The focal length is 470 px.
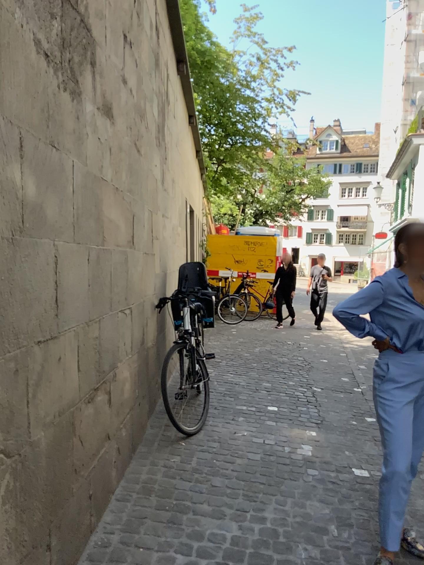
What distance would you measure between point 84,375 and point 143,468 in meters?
1.08

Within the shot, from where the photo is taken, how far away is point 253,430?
3727 mm

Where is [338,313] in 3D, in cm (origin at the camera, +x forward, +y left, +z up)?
(210, -56, -15)

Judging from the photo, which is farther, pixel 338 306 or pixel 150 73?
pixel 150 73

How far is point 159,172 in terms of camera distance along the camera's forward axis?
4.48 m

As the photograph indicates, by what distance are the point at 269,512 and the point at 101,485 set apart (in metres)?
0.90

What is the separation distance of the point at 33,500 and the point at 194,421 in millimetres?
2284

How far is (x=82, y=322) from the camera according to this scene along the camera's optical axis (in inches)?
81.1

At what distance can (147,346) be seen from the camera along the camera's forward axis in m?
3.95

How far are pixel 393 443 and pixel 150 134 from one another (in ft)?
9.86

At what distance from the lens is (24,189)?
150cm

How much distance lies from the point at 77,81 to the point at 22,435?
1455 mm

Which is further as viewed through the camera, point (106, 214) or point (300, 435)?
point (300, 435)

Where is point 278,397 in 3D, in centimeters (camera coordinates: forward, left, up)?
(473, -66, -117)

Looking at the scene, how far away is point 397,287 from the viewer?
215 cm

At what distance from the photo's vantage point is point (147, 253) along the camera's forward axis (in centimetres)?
376

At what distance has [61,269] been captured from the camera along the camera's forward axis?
183 cm

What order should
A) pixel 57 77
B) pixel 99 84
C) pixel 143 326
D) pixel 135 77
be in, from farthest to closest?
pixel 143 326 > pixel 135 77 > pixel 99 84 > pixel 57 77

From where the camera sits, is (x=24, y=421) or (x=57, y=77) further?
(x=57, y=77)

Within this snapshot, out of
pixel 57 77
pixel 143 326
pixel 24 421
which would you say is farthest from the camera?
pixel 143 326

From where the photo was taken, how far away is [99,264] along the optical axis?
2338 mm

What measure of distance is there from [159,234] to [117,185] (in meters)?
1.76

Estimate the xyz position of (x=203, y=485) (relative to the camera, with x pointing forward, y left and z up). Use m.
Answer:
(2.73, 0.06, -1.19)
